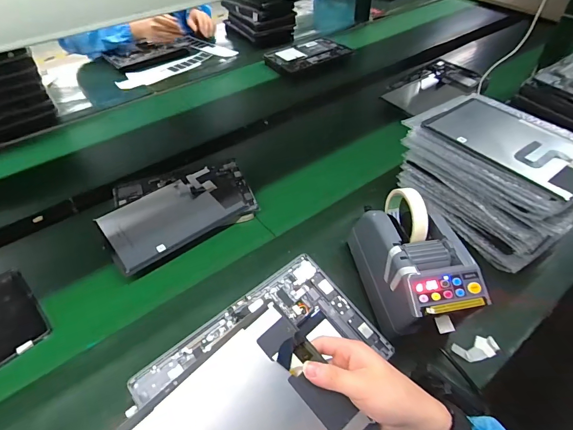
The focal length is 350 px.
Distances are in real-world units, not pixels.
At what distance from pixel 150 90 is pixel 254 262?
2.394 feet

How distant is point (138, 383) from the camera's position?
0.353 meters

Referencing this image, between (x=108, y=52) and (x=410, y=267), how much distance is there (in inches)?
48.37

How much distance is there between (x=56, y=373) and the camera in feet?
1.618

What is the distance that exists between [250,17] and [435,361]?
1219 millimetres

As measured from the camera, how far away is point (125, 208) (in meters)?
0.695

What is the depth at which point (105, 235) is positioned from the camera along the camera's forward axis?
0.632 meters

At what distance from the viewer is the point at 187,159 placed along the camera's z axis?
2.753 ft

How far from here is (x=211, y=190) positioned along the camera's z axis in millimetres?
712

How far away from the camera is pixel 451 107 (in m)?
0.669

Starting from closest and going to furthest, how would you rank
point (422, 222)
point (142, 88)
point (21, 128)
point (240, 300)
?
point (240, 300)
point (422, 222)
point (21, 128)
point (142, 88)

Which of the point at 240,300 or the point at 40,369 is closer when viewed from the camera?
the point at 240,300

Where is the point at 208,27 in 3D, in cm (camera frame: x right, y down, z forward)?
(-27.2, -65.2, 124.6)

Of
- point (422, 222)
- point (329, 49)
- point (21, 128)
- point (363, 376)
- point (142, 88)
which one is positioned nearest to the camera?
point (363, 376)

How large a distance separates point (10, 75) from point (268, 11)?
765 mm

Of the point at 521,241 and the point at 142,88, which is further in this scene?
the point at 142,88

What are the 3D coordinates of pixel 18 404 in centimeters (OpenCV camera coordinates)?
(-36.2, 25.6, 47.3)

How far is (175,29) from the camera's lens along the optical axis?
1133 mm

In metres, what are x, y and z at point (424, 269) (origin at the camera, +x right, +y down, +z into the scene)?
(0.184, 0.074, 0.472)

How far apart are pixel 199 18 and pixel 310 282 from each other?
44.94 inches

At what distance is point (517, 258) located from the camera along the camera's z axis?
0.593 metres

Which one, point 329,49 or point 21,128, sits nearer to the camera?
point 21,128

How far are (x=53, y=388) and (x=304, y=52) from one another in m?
1.128
